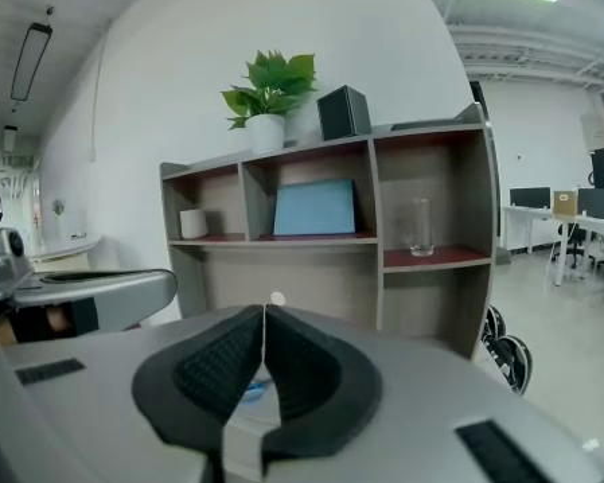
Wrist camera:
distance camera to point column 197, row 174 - 53 centimetres.
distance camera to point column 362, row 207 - 54 centimetres.
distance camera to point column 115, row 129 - 76 centimetres.
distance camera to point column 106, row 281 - 9 centimetres.
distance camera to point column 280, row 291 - 67 centimetres.
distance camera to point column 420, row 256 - 47 centimetres.
